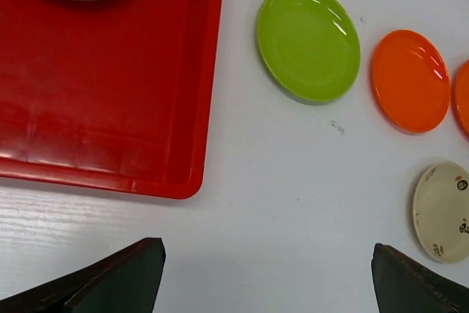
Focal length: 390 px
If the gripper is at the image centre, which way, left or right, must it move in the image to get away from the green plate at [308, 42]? Left.
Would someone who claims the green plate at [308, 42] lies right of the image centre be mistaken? No.
